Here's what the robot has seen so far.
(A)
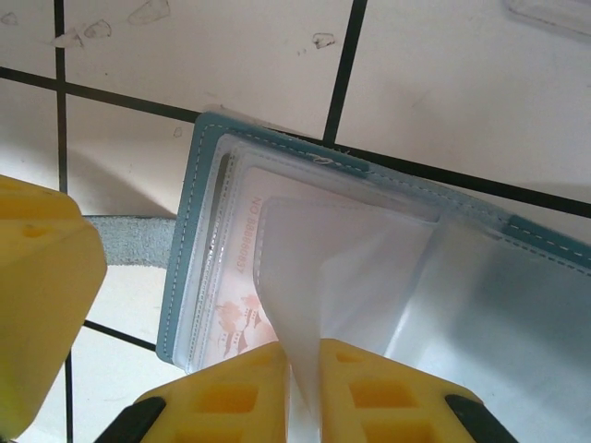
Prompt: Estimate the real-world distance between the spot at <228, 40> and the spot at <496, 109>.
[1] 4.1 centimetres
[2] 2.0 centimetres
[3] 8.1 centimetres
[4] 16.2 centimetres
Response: 3

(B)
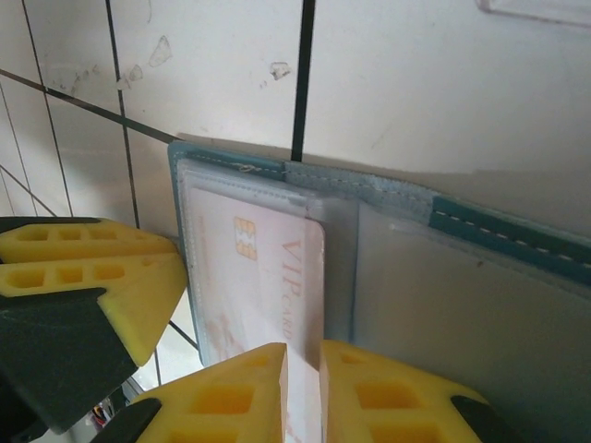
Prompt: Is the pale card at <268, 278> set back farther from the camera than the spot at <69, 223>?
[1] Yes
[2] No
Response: 2

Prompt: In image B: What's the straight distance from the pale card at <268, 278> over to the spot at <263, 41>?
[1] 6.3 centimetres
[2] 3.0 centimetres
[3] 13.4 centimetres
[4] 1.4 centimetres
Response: 1

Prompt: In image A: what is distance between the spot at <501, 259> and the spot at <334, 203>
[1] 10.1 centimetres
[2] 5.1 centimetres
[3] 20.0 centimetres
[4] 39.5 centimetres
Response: 2

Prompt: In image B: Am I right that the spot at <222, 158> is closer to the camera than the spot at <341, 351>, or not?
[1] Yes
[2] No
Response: 2

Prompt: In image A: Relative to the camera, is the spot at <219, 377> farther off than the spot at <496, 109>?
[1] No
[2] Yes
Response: 1

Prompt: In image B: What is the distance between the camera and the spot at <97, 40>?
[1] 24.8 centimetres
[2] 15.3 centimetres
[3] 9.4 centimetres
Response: 2

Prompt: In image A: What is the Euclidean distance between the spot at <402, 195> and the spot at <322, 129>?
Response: 3.2 centimetres

